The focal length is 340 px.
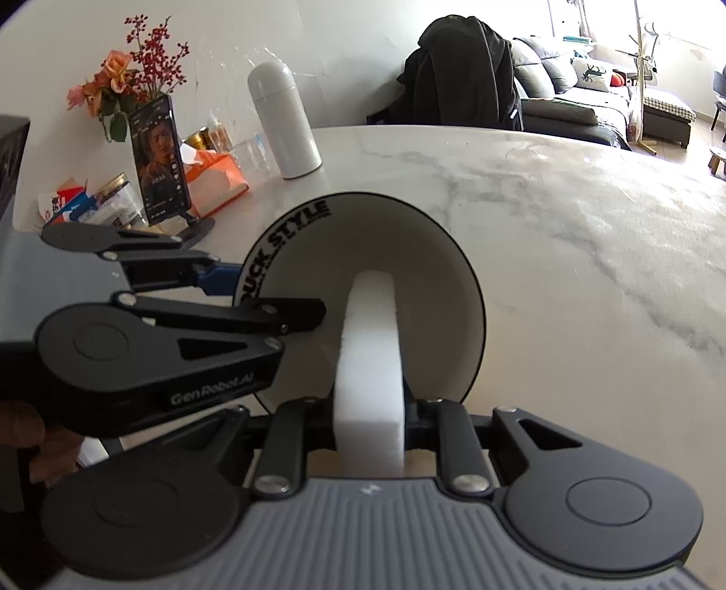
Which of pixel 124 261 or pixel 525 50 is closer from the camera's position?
pixel 124 261

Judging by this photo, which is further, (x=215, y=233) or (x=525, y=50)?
(x=525, y=50)

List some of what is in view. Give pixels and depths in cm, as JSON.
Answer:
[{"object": "white sponge block", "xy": [370, 354], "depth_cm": 9.8}, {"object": "stand", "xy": [198, 230], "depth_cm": 42.9}, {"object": "bowl", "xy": [377, 236], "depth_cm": 13.9}]

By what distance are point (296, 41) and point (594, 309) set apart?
3.498 ft

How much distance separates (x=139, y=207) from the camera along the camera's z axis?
23.47 inches

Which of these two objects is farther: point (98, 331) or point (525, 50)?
point (525, 50)

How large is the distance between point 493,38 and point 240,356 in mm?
1179

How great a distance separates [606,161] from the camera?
1.050ft

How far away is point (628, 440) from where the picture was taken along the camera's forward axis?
0.13 metres

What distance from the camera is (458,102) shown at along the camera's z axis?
84.2 cm

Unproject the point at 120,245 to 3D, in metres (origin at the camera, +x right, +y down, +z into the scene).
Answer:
(-0.120, -0.027, 0.125)

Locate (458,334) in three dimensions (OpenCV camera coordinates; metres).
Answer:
(0.034, 0.013, 0.135)

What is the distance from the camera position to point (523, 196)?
30.0 cm

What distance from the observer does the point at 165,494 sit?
0.150 ft

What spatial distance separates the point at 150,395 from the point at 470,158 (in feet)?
1.37

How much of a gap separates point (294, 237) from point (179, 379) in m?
0.08

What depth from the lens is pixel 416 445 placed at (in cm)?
8.7

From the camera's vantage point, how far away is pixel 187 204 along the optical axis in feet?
1.21
